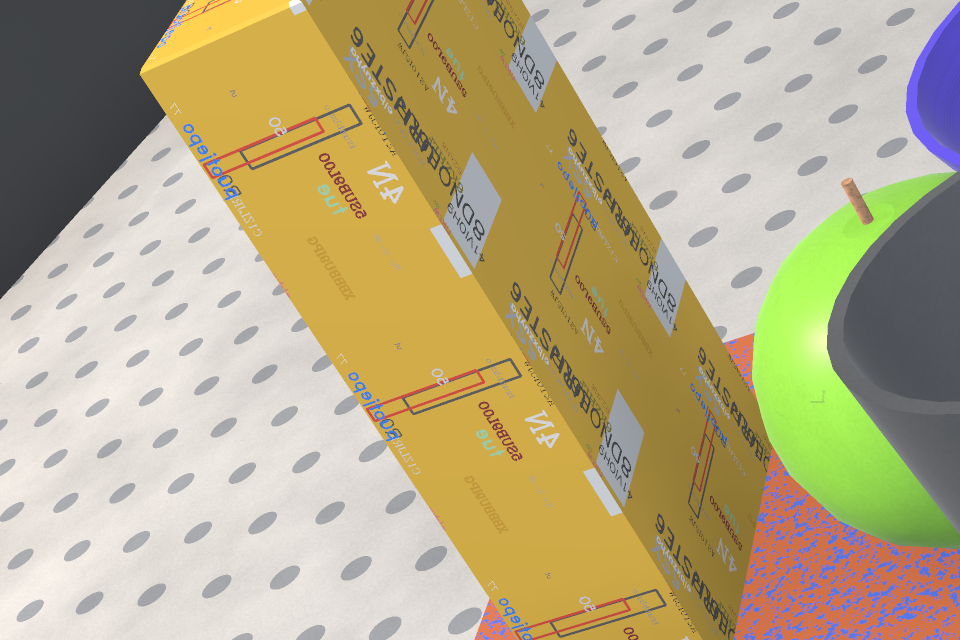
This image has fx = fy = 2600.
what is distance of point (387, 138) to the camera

Its depth is about 50.0 cm.

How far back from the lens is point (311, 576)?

Point (311, 576) sits about 69.6 cm away.

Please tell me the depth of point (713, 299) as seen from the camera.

About 70.7 cm from the camera.

